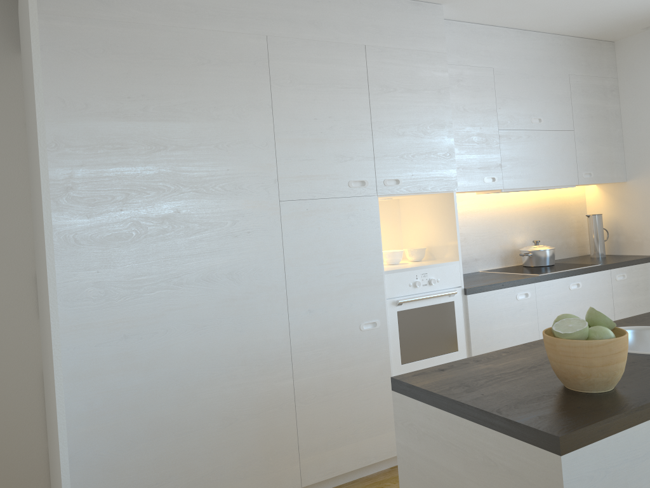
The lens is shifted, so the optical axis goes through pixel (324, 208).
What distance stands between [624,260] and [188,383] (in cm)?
335

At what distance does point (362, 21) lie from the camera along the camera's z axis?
10.4ft

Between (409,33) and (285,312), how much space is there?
178cm

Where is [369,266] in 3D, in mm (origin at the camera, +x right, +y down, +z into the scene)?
(247, 320, 3105)

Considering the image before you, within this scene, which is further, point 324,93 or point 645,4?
point 645,4

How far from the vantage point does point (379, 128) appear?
10.5ft

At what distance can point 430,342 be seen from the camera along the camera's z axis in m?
3.30

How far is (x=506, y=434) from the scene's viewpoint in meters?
1.30

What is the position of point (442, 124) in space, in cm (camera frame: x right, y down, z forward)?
(71, -51, 341)

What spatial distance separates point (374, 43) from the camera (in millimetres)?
3201

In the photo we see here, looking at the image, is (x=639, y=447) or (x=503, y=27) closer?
(x=639, y=447)

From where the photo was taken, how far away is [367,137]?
3.14 m

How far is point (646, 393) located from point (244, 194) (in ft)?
6.24

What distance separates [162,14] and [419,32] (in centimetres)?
152

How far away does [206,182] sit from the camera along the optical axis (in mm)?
2684

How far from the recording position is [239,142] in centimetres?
278

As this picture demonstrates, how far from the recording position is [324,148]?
3.01 meters

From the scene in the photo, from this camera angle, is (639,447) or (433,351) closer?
(639,447)

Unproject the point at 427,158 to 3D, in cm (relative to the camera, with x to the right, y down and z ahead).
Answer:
(61, -30, 334)

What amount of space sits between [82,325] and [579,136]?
372 cm

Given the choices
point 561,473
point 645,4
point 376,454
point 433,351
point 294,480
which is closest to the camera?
point 561,473

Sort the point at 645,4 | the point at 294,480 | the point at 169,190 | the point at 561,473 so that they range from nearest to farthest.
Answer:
the point at 561,473 < the point at 169,190 < the point at 294,480 < the point at 645,4

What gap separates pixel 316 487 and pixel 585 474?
2.08 m
